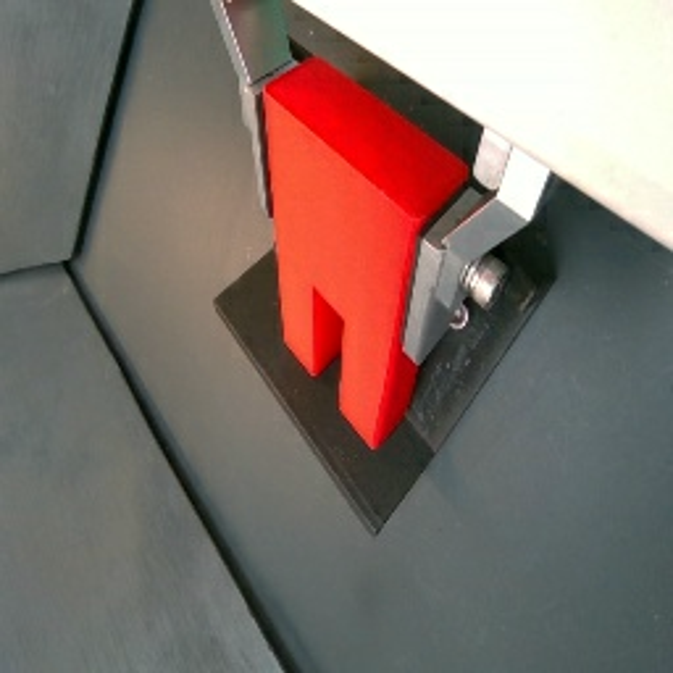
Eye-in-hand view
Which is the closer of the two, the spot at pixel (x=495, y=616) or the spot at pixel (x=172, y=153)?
The spot at pixel (x=495, y=616)
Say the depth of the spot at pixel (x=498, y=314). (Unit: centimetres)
~17.1 cm
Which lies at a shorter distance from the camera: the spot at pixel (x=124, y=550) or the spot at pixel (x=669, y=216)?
The spot at pixel (x=669, y=216)
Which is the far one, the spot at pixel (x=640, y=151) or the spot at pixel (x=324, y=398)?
The spot at pixel (x=324, y=398)
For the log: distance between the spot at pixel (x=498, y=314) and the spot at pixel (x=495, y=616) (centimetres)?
~10.7 cm
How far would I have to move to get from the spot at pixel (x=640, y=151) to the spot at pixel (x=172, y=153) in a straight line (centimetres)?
~27.5 cm
